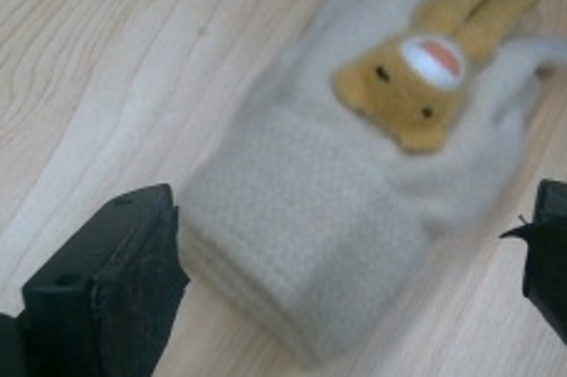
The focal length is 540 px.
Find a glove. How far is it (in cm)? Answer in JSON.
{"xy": [318, 209], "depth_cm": 16.8}
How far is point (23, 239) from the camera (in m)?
0.18
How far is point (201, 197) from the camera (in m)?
0.18
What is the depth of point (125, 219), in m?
0.09
